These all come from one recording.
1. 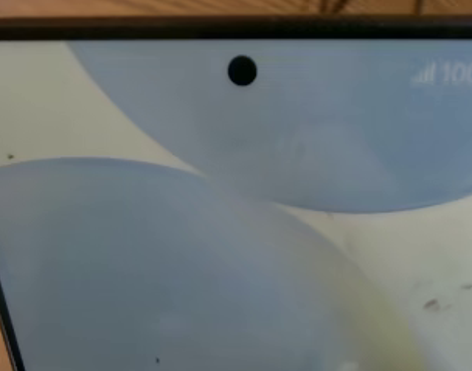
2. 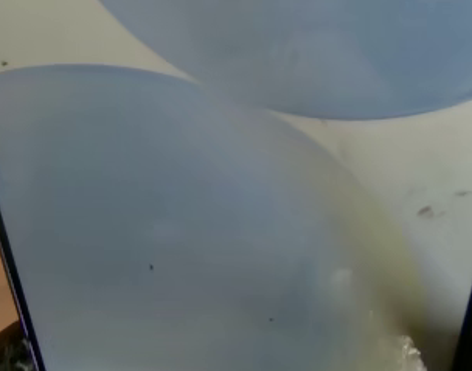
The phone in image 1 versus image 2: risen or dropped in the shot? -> Dropped
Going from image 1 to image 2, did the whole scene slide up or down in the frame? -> Up
